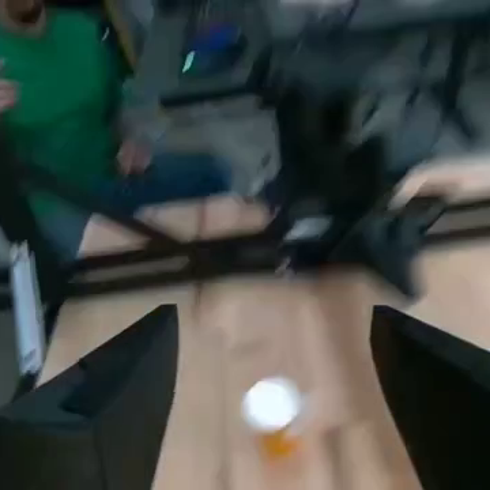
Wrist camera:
**Is the breadth of the white cap at (x=272, y=399) smaller than 3 cm?**
No.

